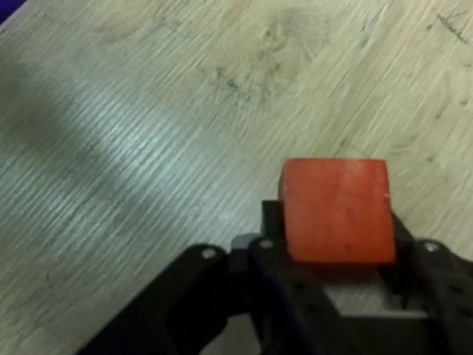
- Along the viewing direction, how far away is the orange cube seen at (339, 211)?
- 14.1 cm
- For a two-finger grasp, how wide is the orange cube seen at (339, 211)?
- 3.9 cm
